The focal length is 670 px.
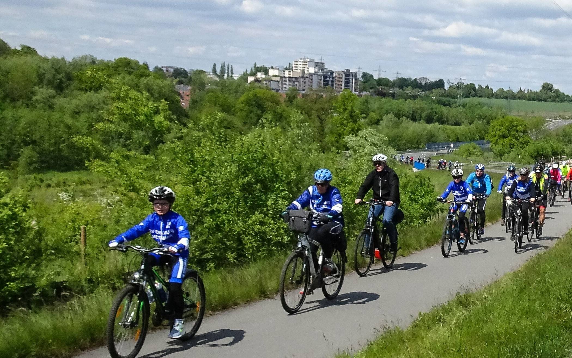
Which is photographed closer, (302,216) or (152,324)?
(152,324)

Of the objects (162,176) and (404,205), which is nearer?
(162,176)

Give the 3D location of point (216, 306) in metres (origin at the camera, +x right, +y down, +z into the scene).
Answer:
(-0.92, 1.68, 8.80)

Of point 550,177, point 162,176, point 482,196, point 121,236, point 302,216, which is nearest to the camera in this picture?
point 121,236

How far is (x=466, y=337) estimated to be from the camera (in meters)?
6.54

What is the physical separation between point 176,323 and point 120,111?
3194 centimetres

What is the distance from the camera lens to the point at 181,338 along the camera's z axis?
23.7 feet

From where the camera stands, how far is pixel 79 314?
24.9 ft

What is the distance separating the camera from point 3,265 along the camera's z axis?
15.8m

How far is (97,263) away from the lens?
17547mm

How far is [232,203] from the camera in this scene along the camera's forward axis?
18.3 metres

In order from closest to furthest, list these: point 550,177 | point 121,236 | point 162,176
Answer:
point 121,236 → point 162,176 → point 550,177

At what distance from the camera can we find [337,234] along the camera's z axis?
930cm

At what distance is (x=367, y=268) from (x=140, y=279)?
6037 mm

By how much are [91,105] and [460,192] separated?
62428 mm

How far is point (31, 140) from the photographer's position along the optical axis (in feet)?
229

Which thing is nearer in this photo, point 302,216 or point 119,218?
point 302,216

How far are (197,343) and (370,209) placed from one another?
220 inches

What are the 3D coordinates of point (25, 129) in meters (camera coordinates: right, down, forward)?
(-27.14, -5.14, 69.69)

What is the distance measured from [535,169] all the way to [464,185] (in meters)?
4.64

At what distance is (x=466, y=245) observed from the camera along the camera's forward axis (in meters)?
15.5

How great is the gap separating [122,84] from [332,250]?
138 ft

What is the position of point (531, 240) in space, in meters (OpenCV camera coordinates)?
(6.59, 1.64, 17.92)
